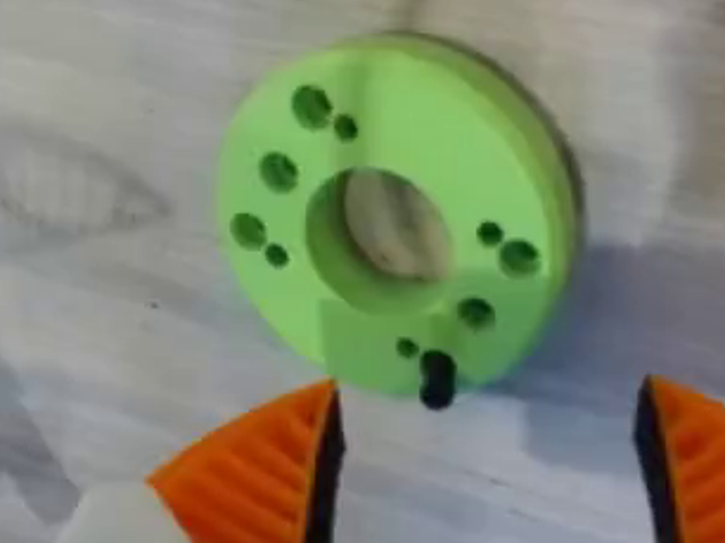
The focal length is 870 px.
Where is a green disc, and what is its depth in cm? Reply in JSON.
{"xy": [392, 103], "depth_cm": 18.9}
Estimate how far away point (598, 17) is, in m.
0.188
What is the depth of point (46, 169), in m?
0.250
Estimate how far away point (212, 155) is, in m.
0.232
